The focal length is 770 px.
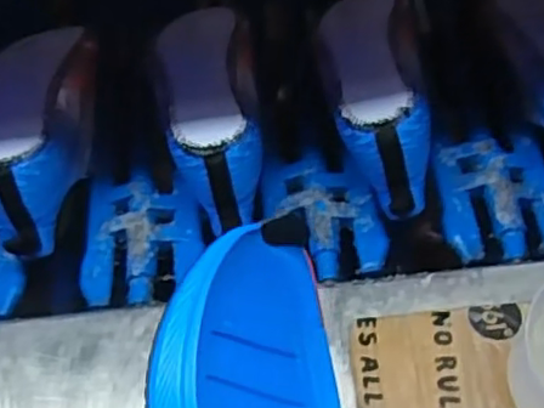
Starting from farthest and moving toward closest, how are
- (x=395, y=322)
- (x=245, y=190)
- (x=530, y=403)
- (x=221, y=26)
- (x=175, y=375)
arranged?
(x=221, y=26) → (x=245, y=190) → (x=395, y=322) → (x=530, y=403) → (x=175, y=375)

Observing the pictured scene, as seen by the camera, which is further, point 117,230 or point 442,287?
point 117,230

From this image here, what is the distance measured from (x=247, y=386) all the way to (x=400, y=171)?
0.917 ft

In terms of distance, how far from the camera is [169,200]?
2.087 feet

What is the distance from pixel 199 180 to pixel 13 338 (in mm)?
169

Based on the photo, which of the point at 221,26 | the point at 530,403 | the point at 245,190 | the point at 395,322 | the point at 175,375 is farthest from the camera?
the point at 221,26

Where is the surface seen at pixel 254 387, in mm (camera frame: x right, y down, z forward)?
(-7, 75, 310)

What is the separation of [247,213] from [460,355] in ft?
0.616

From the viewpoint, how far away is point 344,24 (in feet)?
2.115

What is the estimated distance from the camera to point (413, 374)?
479 millimetres

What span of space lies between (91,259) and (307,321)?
1.019 feet

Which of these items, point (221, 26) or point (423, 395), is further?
point (221, 26)

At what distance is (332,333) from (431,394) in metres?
0.078

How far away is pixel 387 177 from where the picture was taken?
552 mm

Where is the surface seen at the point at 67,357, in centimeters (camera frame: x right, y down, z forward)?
(-13.9, 10.5, 52.1)

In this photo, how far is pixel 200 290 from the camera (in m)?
0.294

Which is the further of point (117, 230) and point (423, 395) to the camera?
point (117, 230)

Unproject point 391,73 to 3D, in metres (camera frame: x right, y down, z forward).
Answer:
(0.090, -0.098, 0.580)

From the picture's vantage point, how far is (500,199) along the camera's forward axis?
590 millimetres

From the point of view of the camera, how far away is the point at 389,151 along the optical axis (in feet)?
1.766

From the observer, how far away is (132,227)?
612mm

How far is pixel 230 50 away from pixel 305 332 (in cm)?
34.4

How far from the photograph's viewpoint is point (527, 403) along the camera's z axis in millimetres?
446
